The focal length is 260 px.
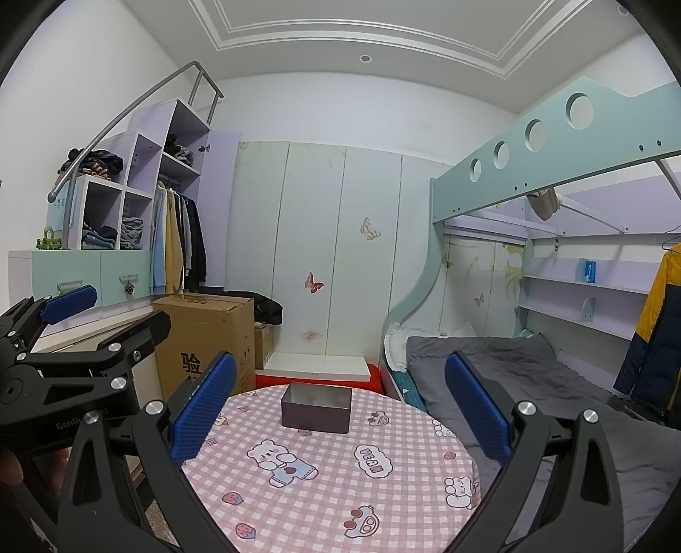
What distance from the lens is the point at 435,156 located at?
5.649 feet

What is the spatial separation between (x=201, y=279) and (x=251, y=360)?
65.0 centimetres

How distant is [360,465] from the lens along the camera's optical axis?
38.4 centimetres

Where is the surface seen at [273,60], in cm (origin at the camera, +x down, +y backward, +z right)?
(-166.6, -146.8, -50.4)

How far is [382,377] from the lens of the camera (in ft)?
5.379

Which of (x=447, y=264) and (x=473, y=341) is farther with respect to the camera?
(x=447, y=264)

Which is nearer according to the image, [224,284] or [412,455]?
[412,455]

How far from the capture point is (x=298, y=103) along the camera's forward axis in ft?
5.442

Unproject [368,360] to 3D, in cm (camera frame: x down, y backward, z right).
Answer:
(57.8, -178.0, 20.1)

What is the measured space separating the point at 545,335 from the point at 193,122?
9.558 ft

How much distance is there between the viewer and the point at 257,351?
141.0 cm

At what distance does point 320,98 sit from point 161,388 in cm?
216.5

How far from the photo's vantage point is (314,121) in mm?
1673

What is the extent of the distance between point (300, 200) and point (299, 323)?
82.0 cm

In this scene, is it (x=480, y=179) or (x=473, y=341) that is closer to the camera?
(x=480, y=179)

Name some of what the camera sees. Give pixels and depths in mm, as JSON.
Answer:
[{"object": "table", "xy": [340, 498], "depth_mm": 300}]

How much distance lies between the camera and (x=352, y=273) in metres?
1.736

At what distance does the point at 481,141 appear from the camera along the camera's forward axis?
5.676 ft
